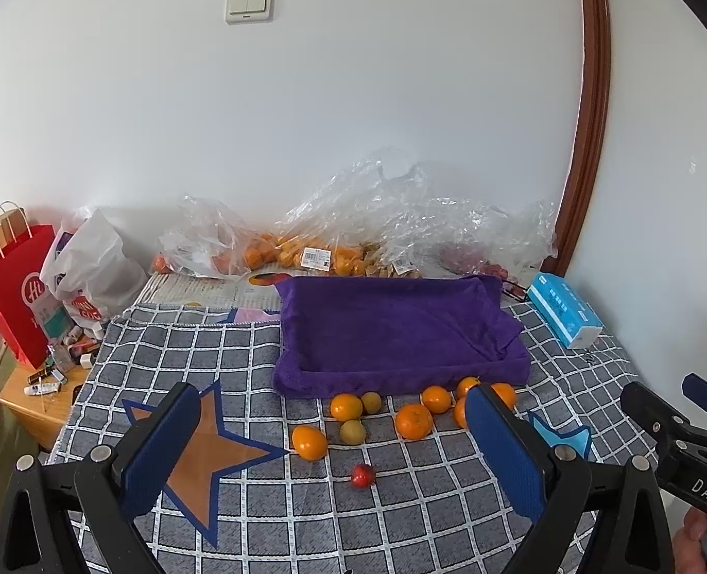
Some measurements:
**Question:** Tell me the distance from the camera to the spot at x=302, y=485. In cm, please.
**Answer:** 24.9

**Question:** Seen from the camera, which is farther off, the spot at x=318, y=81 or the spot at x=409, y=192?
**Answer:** spot at x=409, y=192

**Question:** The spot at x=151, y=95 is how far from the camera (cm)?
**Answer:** 44.8

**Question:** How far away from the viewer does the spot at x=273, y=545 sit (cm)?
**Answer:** 19.7

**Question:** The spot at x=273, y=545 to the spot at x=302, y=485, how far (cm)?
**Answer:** 6.7

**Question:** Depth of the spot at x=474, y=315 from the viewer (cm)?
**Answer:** 50.9

